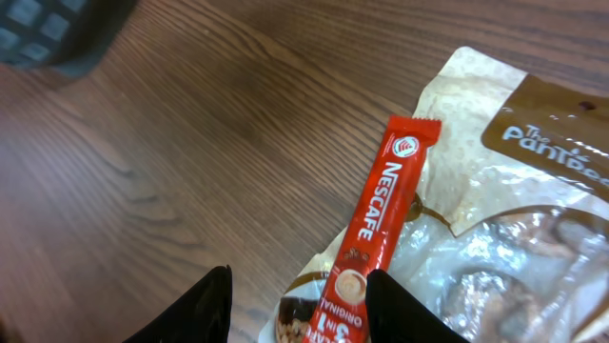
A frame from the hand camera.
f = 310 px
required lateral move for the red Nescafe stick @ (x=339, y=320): right
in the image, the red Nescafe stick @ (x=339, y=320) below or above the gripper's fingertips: below
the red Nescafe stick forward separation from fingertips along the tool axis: 4.5 cm
